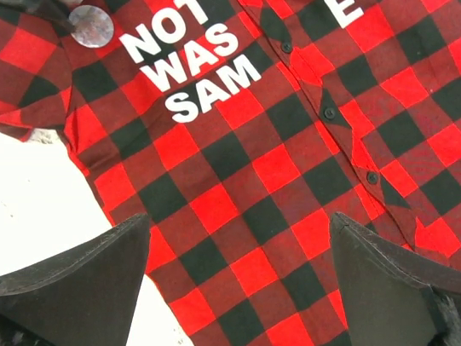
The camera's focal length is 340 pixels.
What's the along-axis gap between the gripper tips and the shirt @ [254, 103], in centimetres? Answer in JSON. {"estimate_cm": 20.0}
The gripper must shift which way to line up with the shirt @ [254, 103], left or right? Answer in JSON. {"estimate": "right"}
